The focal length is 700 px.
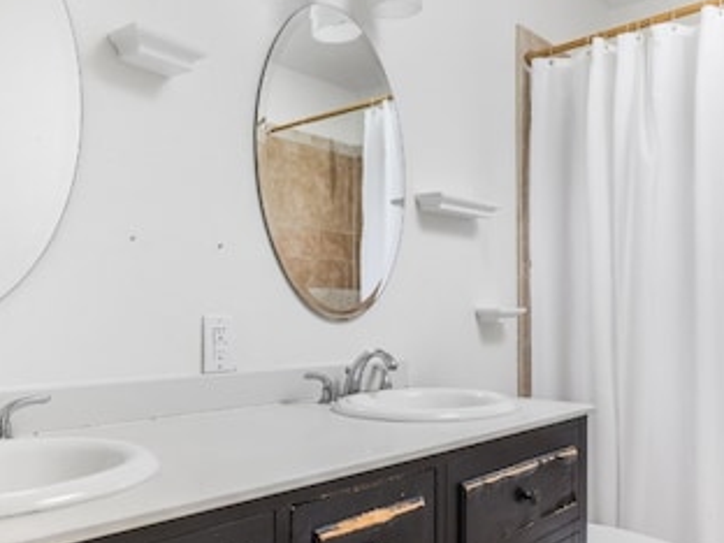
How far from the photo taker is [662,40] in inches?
89.5

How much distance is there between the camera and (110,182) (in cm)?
134

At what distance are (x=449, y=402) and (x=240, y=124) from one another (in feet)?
2.87

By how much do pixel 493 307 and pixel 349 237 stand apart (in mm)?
708

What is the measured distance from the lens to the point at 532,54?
8.44 ft

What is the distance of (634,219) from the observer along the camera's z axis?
2299 millimetres

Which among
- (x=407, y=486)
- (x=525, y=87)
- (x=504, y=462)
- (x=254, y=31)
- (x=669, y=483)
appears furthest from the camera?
(x=525, y=87)

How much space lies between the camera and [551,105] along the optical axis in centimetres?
252

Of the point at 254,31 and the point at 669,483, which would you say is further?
the point at 669,483

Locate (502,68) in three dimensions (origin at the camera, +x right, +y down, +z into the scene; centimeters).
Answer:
(48, -69, 247)

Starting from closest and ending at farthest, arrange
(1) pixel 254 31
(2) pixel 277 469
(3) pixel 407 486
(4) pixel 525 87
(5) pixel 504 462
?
(2) pixel 277 469 → (3) pixel 407 486 → (5) pixel 504 462 → (1) pixel 254 31 → (4) pixel 525 87

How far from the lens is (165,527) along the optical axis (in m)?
0.78

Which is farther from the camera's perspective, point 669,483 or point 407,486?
point 669,483

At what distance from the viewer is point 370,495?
1056mm

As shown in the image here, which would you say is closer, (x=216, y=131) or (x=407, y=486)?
(x=407, y=486)

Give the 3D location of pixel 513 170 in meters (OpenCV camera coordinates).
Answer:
(0.54, -0.35, 2.53)

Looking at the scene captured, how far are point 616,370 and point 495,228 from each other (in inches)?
24.3

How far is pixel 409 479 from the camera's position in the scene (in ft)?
3.74

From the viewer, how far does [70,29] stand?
1294mm

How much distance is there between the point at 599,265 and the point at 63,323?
5.66 feet

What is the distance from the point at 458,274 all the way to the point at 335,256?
57 cm

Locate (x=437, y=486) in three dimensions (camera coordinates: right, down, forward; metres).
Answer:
(0.13, 0.37, 1.20)

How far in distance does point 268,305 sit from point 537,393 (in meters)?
1.27
